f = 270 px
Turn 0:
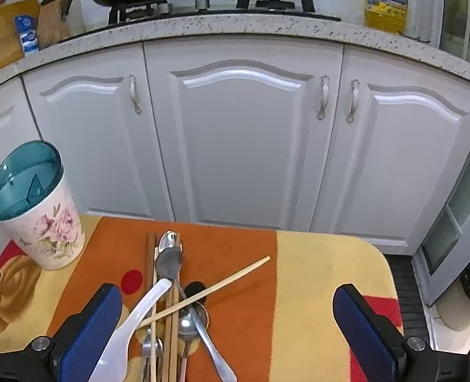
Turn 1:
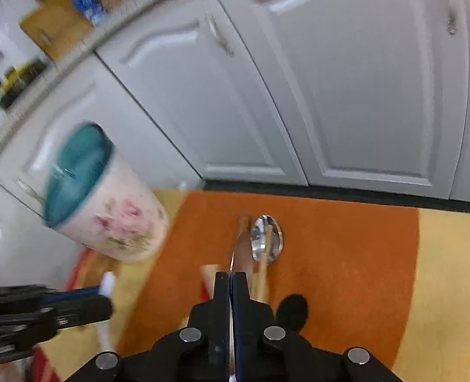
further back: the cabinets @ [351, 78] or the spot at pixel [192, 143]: the spot at pixel [192, 143]
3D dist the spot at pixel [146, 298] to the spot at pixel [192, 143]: 27.3 inches
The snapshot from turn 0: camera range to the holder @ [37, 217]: 9.4 inches
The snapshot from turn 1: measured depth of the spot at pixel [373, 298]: 6.6 inches
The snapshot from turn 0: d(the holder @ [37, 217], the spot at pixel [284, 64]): 20.7 inches
